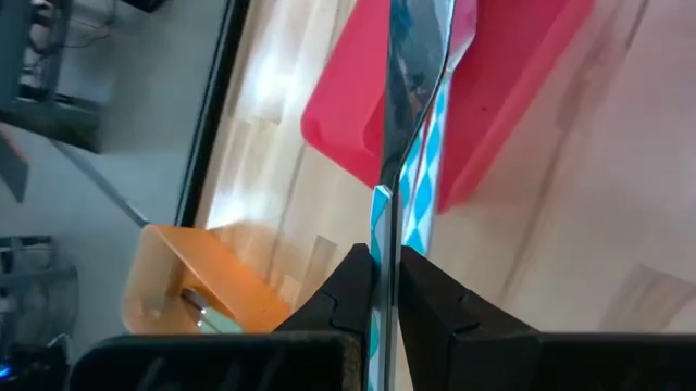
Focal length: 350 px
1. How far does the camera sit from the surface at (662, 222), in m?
about 0.20 m
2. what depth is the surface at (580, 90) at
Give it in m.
about 0.22 m
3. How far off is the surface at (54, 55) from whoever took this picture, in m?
about 2.40 m
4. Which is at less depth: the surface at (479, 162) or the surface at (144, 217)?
the surface at (479, 162)
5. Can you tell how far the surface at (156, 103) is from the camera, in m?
about 2.05 m
